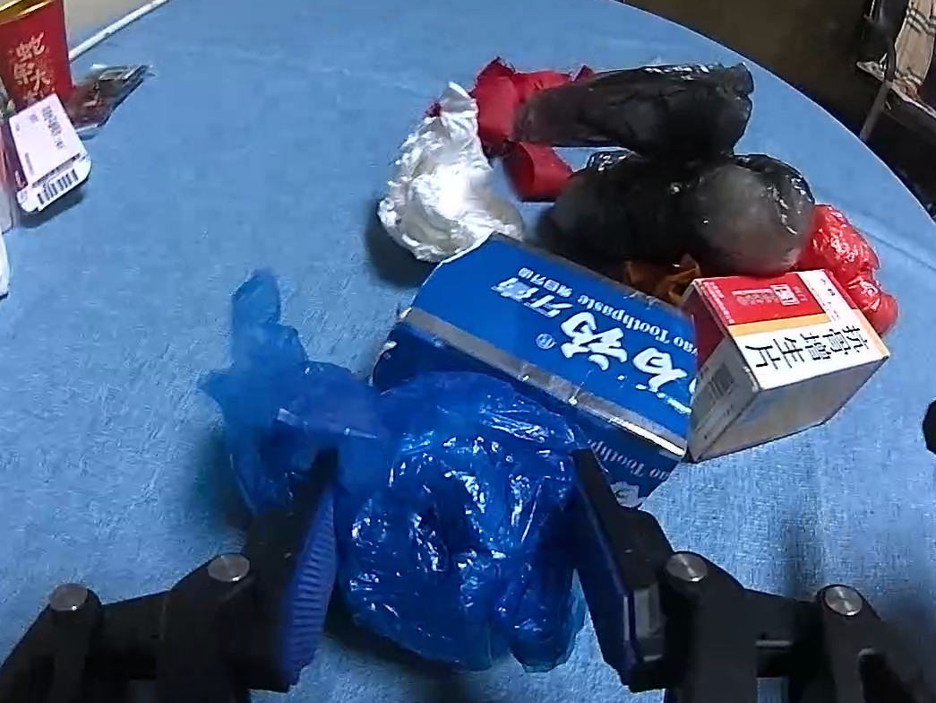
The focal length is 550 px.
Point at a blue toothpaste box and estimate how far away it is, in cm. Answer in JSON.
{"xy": [542, 354], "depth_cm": 15.9}
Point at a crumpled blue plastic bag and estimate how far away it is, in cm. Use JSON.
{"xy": [452, 533], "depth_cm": 10.3}
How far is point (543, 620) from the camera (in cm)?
10.1
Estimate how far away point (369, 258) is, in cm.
23.7
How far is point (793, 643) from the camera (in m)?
0.061
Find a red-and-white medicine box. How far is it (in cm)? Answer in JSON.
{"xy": [784, 354], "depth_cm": 15.9}
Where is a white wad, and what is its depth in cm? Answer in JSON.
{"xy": [443, 193], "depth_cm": 21.7}
